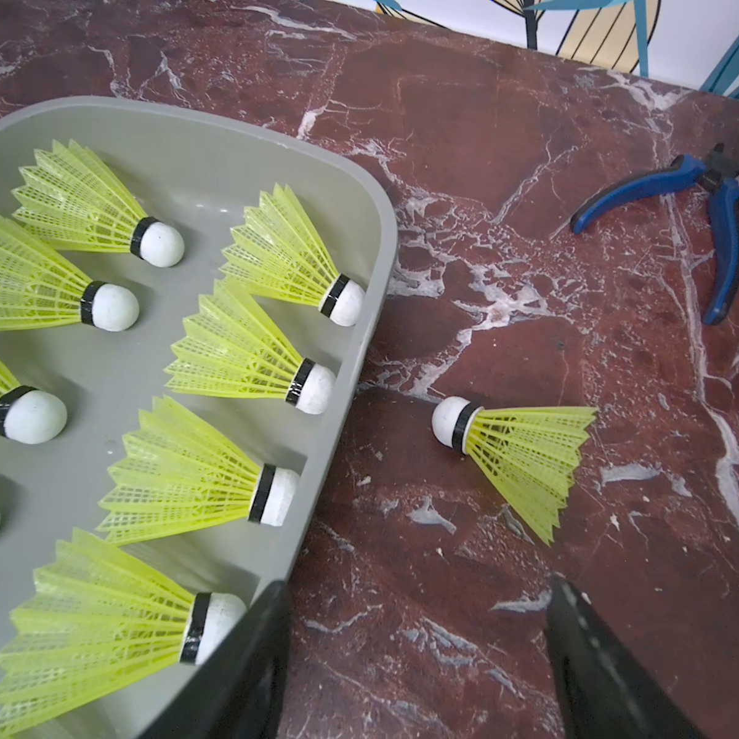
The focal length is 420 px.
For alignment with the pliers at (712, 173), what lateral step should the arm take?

Best guess: 8.5 inches right.

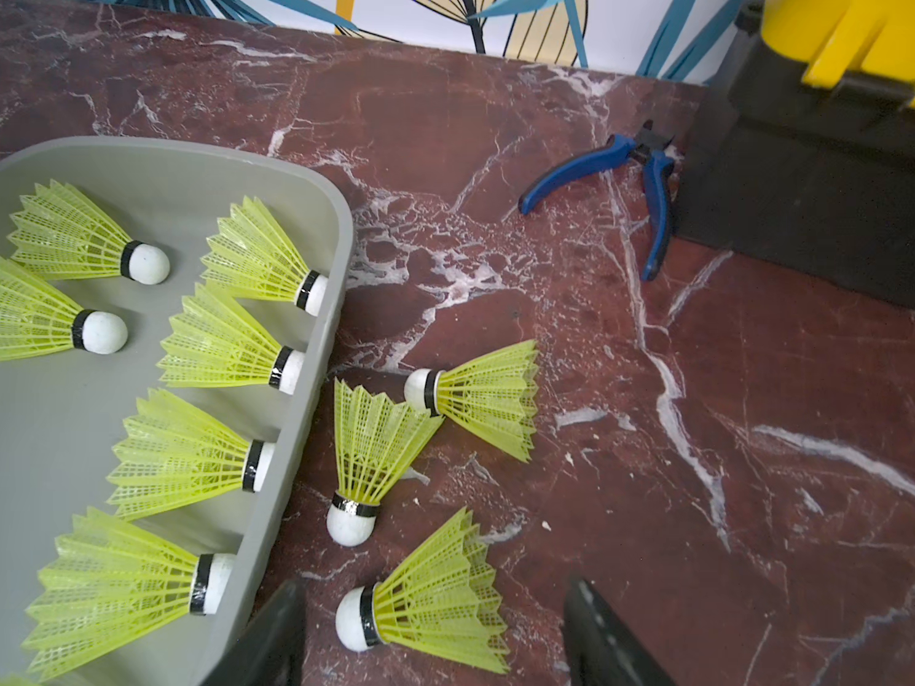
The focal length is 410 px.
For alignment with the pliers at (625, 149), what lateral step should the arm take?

Best guess: 6.0 inches right.

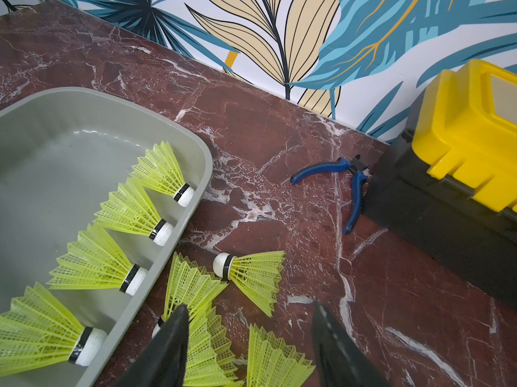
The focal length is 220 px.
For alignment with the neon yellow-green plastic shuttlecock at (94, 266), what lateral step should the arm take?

Best guess: 5.8 inches left.

